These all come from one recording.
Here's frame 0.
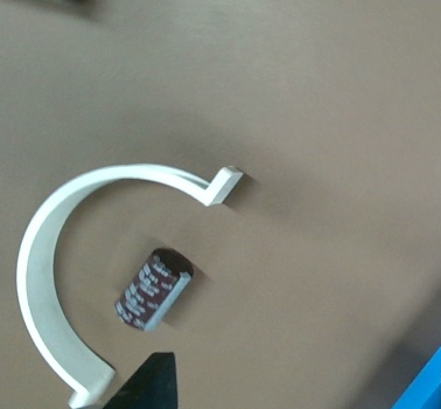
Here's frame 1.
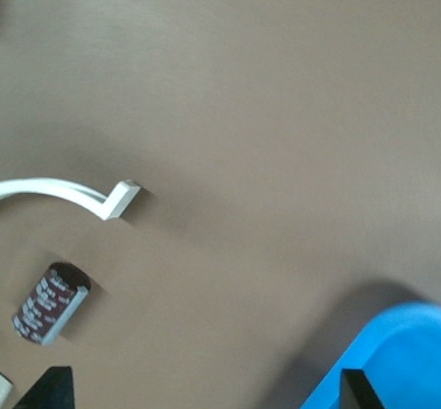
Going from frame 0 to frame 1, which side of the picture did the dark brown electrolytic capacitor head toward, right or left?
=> Left.
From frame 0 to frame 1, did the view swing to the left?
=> No.
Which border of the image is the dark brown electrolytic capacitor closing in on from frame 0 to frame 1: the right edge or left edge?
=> Left edge.
